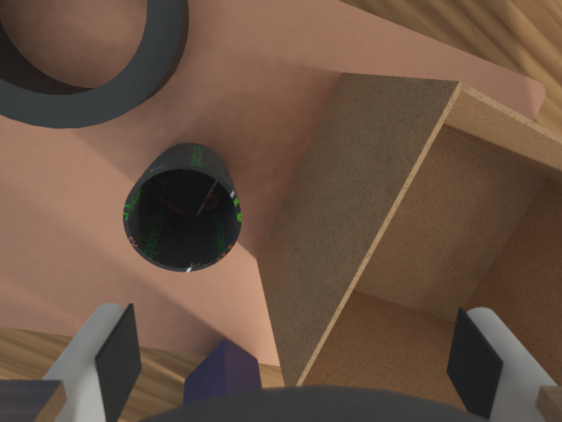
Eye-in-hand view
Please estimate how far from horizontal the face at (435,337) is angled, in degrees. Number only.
90
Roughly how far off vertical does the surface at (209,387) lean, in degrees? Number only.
0
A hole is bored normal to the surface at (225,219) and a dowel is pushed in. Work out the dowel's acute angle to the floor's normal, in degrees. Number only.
87
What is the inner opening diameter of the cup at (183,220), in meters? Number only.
0.047
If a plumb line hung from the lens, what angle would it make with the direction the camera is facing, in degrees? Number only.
22
